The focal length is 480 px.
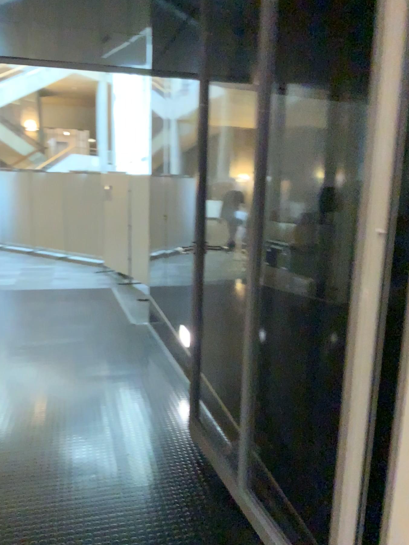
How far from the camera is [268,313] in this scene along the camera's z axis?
1790 mm

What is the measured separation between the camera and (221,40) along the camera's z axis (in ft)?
7.47

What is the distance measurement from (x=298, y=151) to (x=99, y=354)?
10.0 ft

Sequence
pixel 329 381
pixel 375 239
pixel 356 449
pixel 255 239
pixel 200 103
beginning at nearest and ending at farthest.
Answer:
pixel 375 239, pixel 356 449, pixel 329 381, pixel 255 239, pixel 200 103

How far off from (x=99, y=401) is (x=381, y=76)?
275 centimetres

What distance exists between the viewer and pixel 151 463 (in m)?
2.50

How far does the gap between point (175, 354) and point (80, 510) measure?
189 centimetres

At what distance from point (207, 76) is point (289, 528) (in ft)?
6.53

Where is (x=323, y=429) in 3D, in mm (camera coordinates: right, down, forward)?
(417, 552, 1701)

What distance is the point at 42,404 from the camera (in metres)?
3.22

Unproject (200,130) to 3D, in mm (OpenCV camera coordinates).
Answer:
(-18, -713, 2443)

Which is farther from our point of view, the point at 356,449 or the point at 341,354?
the point at 341,354

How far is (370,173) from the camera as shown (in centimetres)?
124

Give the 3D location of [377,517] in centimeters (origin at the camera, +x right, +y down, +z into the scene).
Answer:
(53, 75, 147)

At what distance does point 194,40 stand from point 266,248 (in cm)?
258

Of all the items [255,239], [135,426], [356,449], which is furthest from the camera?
[135,426]

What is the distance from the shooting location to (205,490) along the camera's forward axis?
2.26 metres

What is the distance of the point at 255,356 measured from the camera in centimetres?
192

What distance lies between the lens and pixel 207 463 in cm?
246

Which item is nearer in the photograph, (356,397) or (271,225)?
(356,397)

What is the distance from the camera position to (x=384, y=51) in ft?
3.88

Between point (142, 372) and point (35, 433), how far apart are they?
119cm

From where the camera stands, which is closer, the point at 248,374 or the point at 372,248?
the point at 372,248
